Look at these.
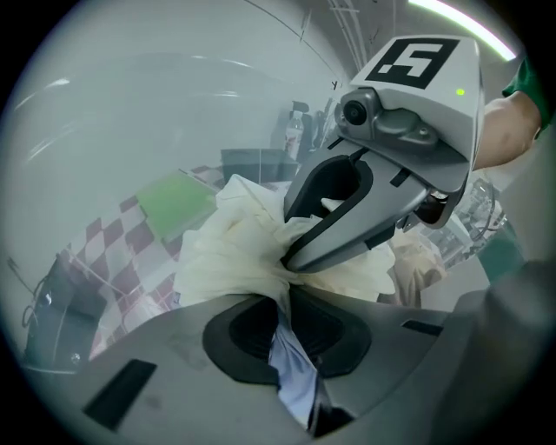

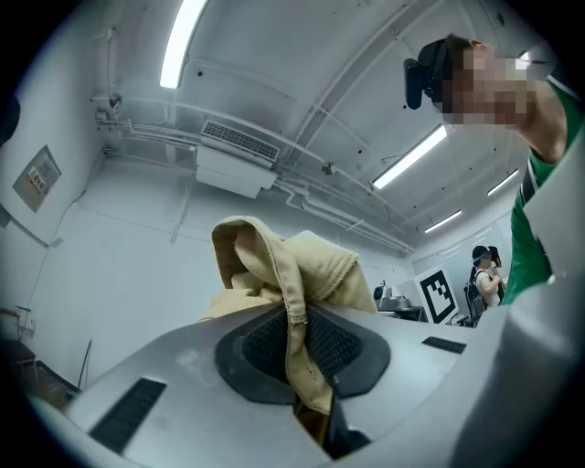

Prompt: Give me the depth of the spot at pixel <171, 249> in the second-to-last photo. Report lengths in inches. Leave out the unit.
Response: 8.1

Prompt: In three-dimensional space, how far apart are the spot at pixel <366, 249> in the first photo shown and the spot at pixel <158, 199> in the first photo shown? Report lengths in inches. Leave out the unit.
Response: 16.8

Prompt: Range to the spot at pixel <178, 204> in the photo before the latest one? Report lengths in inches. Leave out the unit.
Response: 10.6

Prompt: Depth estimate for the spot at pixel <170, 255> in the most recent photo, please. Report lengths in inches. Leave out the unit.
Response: 47.4

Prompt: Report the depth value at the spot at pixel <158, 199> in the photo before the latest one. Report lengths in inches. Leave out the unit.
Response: 10.6

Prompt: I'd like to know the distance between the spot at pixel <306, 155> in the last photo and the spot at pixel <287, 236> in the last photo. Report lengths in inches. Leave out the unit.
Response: 54.8

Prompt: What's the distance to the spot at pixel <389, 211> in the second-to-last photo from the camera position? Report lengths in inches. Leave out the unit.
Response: 2.5

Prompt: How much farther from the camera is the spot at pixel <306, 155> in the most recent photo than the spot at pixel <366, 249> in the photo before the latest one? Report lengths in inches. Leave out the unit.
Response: 81.6

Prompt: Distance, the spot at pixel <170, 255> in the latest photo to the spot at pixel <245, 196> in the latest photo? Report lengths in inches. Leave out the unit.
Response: 52.6

